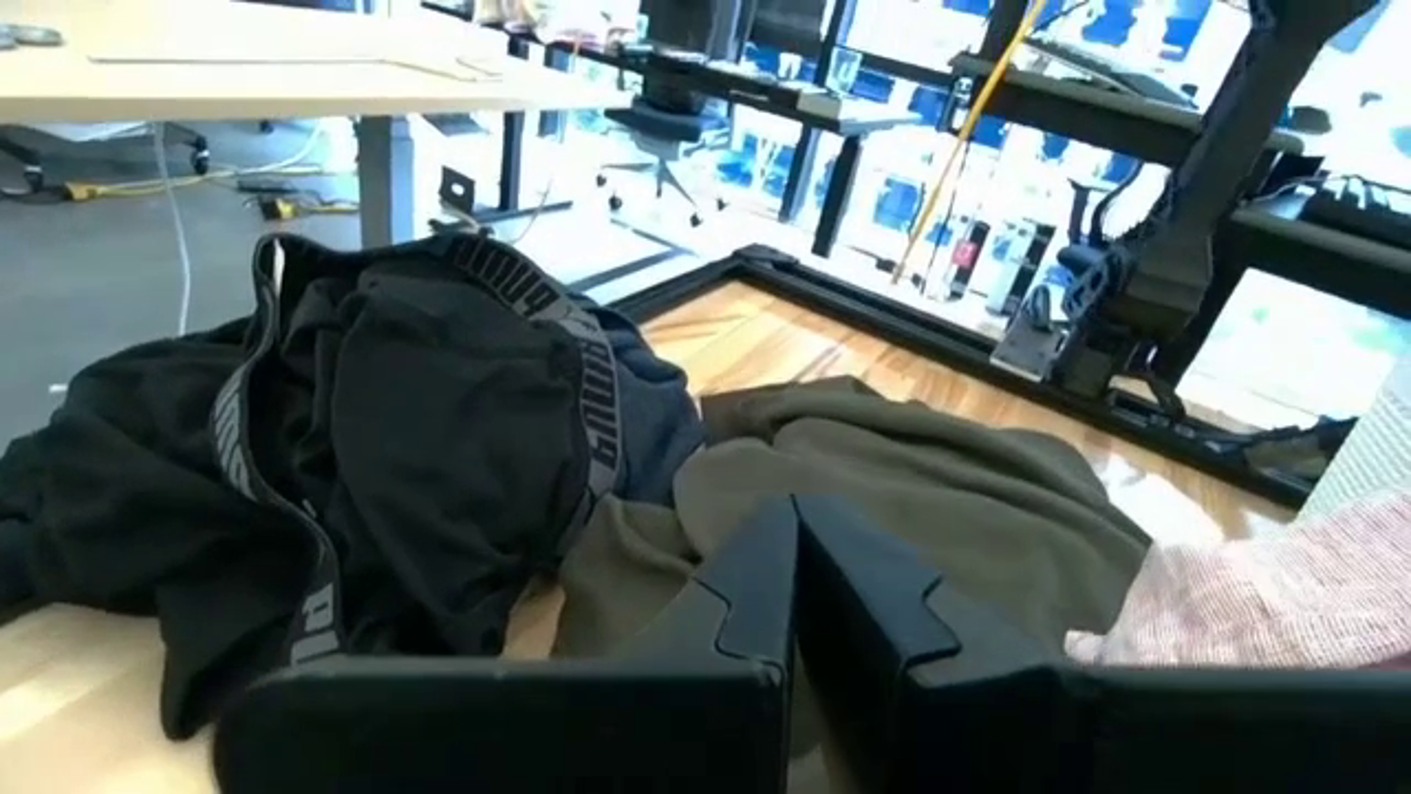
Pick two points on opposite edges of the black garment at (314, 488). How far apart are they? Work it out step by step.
Actual size ≈ 25.3 cm
Endpoints: (161, 628), (546, 278)
Size in pixels = √((546 - 161)² + (628 - 278)²) = 520 px
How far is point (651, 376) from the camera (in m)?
0.418
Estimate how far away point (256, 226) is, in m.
2.412
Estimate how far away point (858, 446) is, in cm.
37.8
